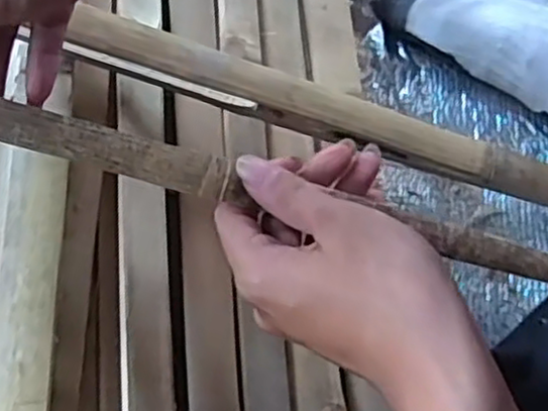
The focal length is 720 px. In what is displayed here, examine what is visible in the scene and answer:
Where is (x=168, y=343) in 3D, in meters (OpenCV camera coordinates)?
(-0.052, 0.068, 0.353)

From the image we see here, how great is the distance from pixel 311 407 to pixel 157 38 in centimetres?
21.7

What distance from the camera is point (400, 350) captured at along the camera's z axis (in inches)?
10.91

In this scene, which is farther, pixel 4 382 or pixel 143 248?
pixel 143 248

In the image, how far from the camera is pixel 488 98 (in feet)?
1.731

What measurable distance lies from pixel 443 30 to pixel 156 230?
0.260 metres

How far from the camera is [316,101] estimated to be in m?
0.398

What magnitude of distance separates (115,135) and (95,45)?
55 mm

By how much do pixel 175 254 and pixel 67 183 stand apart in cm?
6.7

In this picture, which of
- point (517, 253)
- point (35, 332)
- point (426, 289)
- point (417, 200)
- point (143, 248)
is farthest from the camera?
point (417, 200)

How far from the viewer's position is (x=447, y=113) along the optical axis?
1.730 feet

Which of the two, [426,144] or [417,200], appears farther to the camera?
[417,200]

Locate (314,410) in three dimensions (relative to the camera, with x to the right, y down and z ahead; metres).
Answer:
(0.022, 0.113, 0.411)

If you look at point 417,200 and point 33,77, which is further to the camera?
point 417,200

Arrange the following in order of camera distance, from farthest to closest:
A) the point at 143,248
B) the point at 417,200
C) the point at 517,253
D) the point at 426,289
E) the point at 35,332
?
the point at 417,200 → the point at 517,253 → the point at 143,248 → the point at 35,332 → the point at 426,289

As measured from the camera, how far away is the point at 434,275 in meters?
0.288

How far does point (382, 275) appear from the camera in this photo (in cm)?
28.7

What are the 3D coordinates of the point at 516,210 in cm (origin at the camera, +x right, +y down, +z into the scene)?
(16.1, 0.3, 50.8)

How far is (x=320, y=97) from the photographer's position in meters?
0.399

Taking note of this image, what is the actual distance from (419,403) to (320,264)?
6.3 cm

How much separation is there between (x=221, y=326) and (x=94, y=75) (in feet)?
0.491

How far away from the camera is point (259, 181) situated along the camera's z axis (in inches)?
13.05

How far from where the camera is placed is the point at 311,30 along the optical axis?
0.467 metres
